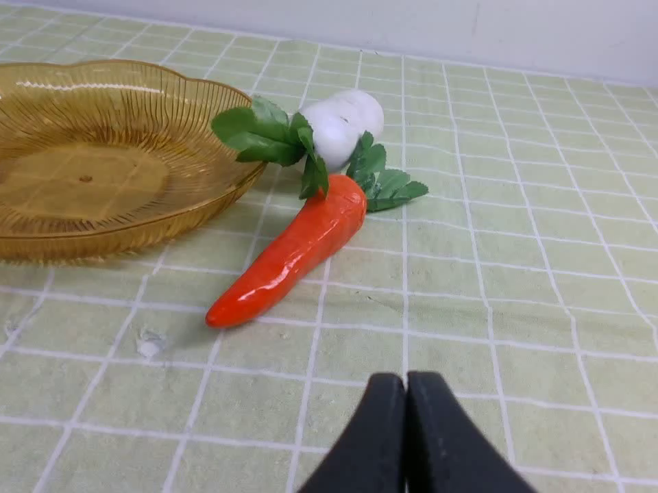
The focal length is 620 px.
Query: Hey, which is nearer the camera, the surface at 231,306 or the surface at 451,209?
Result: the surface at 231,306
Query: i need the depth for the small scuff near 150,342
Result: 321 millimetres
Query: Guess how far the surface at 543,344 is from the lens.
Result: 338 millimetres
Query: I want the one farther from the camera, the surface at 26,192 or the surface at 203,336.
Result: the surface at 26,192
Query: what is distance of the surface at 424,268 to the camera
Result: 390 millimetres
Query: For the log: distance between the surface at 26,192 and the small scuff near 150,342?
Result: 168 millimetres
Query: In this image, is the surface at 574,217 over 1100 millimetres away from the camera? Write 1 for yes and 0 for no.
Result: 0
